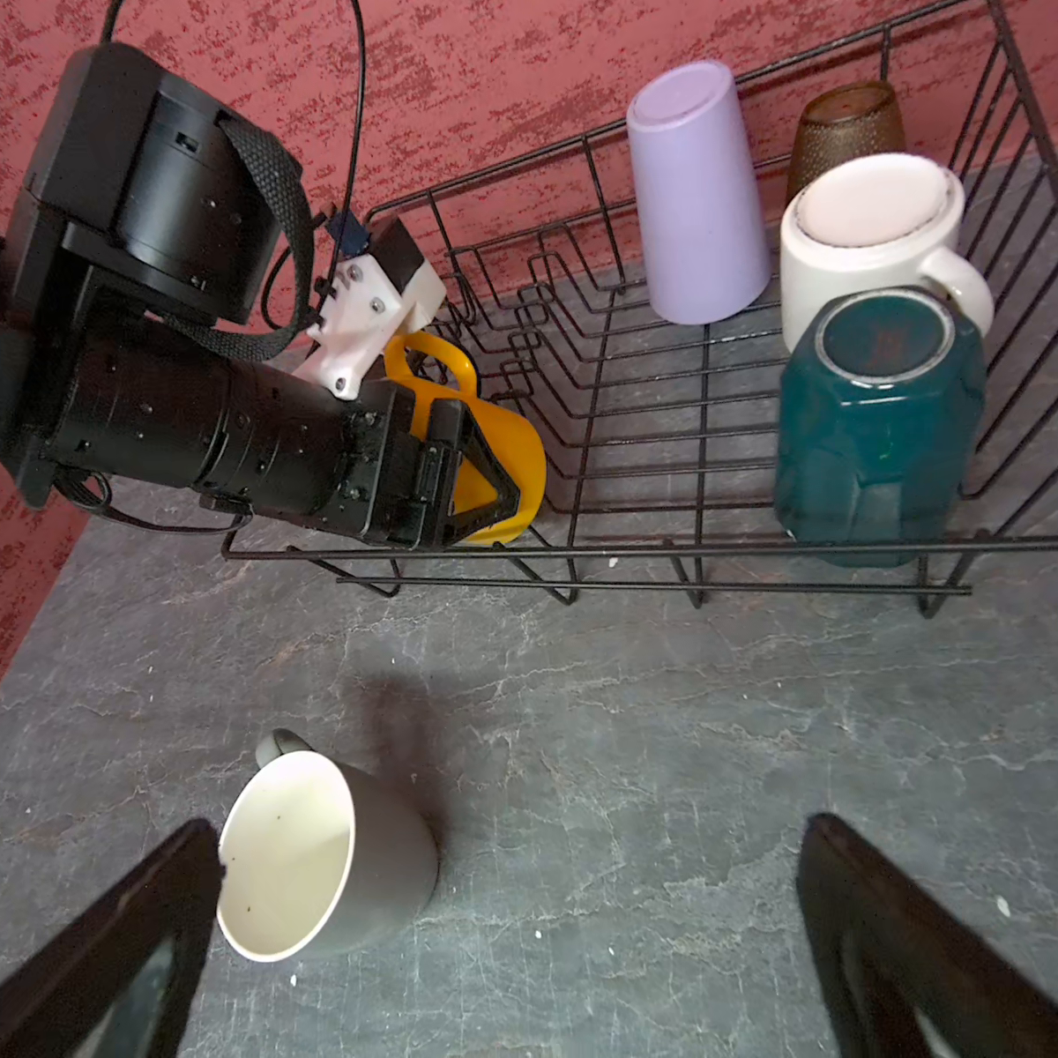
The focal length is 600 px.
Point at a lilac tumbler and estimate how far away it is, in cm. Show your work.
Position in the image: (695, 191)
Edges: (636, 203), (756, 183)
Span in pixels = √((756 − 636)² + (203 − 183)²) = 122 px
Actual span ≈ 7.3 cm
Distance from the camera = focal length × actual span / span in pixels = 600 × 7.3 / 122 = 35.9 cm
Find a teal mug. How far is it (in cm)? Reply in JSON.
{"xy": [872, 420], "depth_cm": 23.0}
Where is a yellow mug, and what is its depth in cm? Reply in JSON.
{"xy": [510, 441], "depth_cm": 33.7}
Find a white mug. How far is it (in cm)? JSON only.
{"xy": [864, 240], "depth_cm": 29.9}
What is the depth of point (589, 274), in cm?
52.3
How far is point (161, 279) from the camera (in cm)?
19.0
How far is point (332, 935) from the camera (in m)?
0.258
